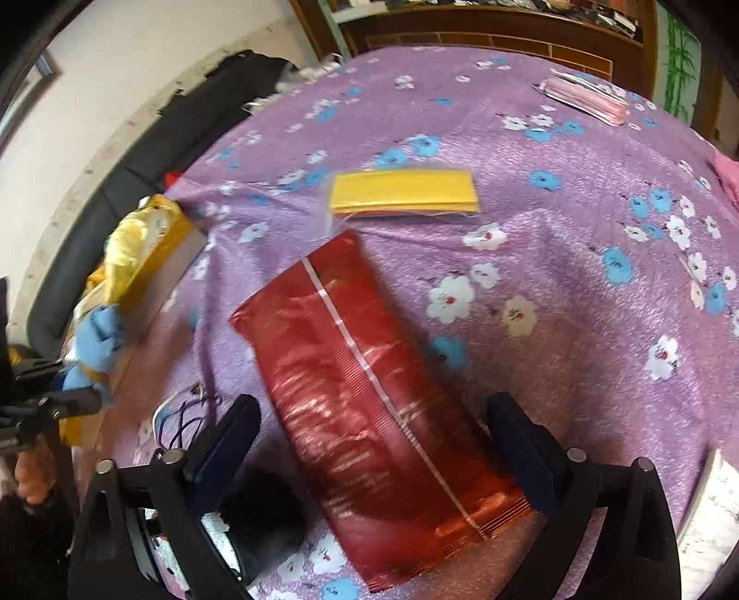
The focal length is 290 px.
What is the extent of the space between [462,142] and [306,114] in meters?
0.232

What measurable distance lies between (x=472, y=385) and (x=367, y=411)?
0.046 m

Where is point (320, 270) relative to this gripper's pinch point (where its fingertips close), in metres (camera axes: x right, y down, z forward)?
(-0.027, -0.059, 0.009)

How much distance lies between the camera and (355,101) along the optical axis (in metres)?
0.280

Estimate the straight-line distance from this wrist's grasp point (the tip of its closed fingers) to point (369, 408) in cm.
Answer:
2.3

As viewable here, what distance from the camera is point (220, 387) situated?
0.153m

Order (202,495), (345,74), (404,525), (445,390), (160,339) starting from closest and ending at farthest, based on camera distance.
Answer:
(202,495)
(404,525)
(445,390)
(160,339)
(345,74)

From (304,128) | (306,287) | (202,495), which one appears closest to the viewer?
(202,495)

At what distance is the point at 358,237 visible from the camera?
0.163m

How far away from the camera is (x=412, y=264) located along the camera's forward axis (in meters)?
0.148

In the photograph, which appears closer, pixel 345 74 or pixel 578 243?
pixel 578 243

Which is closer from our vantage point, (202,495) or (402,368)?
(202,495)

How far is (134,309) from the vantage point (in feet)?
0.565

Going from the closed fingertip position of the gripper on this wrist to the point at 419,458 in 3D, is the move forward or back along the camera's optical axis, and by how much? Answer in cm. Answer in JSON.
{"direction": "back", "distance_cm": 3.4}

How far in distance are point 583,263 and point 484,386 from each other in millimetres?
85

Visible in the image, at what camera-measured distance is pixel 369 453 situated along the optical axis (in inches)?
3.97

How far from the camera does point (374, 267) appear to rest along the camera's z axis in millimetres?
152

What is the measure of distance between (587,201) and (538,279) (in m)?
0.082

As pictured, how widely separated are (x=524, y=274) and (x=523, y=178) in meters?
0.083

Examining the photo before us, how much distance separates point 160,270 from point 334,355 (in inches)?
6.99

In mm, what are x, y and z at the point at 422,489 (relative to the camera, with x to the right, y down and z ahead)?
(19, 64, 90)

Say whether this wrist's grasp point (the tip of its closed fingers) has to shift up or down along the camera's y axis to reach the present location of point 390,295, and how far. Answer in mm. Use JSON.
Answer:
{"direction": "up", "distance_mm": 47}

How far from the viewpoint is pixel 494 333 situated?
12.2cm

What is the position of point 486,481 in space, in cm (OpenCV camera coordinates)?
(4.2, 6.1, 8.6)

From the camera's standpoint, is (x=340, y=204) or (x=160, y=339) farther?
(x=160, y=339)

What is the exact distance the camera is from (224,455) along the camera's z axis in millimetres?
76

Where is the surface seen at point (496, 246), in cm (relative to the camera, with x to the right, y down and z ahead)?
(6.5, -3.6, 13.5)
